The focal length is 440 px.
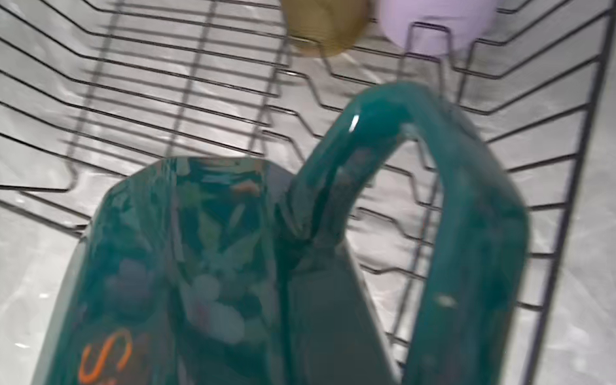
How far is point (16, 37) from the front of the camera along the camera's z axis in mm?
470

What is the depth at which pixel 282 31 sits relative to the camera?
1.374 feet

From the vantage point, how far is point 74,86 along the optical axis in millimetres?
444

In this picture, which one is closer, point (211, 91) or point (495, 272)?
point (495, 272)

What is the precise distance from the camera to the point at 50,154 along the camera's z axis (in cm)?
43.4

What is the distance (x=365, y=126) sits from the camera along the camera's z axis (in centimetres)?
8.6

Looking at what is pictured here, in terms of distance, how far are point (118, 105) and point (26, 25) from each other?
0.584 ft

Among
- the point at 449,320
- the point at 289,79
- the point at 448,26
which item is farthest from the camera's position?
the point at 289,79

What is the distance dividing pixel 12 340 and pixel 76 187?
164mm

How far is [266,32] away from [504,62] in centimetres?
19.9

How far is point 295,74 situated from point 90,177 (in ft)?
0.750

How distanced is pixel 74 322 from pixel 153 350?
0.016m

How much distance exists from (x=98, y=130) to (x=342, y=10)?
0.269 m

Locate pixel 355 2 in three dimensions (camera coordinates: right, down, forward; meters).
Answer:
(0.031, -0.131, 0.336)

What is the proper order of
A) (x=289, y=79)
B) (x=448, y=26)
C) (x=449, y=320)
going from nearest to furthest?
(x=449, y=320) < (x=448, y=26) < (x=289, y=79)

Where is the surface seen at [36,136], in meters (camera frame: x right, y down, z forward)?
(-0.303, -0.059, 0.441)

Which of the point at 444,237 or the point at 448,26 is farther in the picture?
the point at 448,26

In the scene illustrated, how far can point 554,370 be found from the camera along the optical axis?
13.61 inches

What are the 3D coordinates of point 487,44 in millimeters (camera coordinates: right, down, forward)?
(137, -112, 391)

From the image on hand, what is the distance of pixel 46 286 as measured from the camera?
0.408 metres

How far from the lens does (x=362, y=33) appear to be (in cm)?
37.0

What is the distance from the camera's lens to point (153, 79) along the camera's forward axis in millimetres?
430

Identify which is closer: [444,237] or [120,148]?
[444,237]
